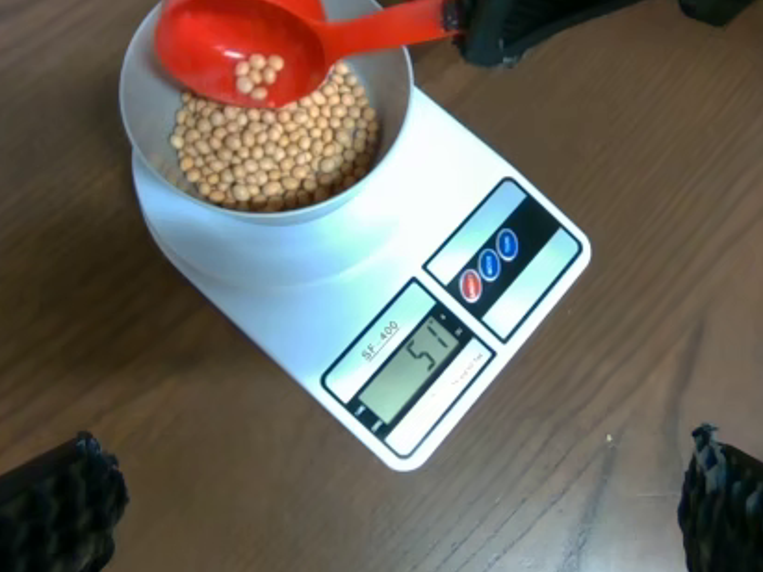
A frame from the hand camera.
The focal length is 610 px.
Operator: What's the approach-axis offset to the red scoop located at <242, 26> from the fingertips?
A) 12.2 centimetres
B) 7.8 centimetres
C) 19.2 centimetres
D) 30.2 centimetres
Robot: C) 19.2 centimetres
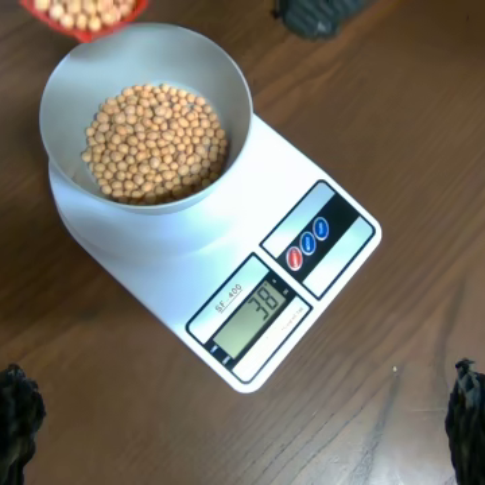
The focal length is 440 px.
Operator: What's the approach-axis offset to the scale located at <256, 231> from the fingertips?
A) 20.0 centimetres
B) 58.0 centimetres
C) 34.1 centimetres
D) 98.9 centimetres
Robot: A) 20.0 centimetres
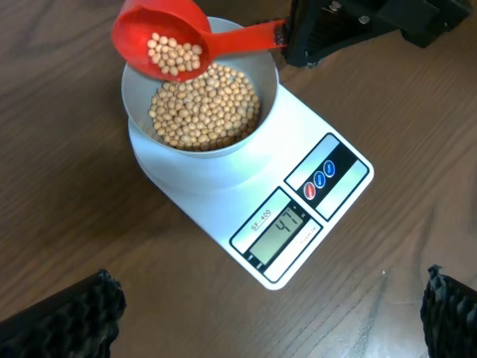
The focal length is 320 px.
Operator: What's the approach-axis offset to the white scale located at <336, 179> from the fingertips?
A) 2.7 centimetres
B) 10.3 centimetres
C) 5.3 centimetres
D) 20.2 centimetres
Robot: D) 20.2 centimetres
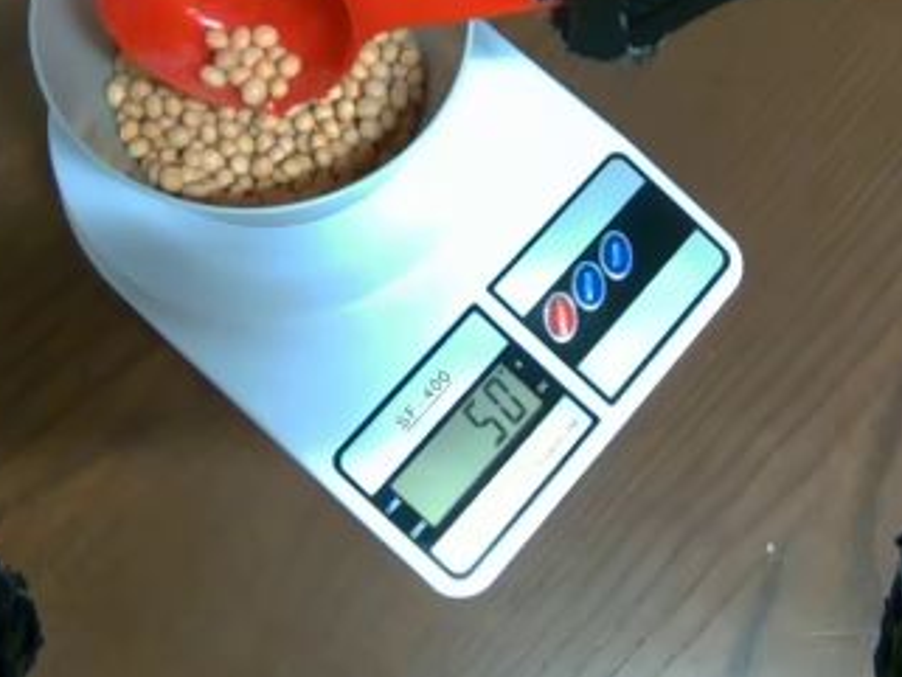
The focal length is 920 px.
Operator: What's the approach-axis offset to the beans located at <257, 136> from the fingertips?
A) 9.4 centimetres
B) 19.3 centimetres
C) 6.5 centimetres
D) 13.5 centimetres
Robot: B) 19.3 centimetres
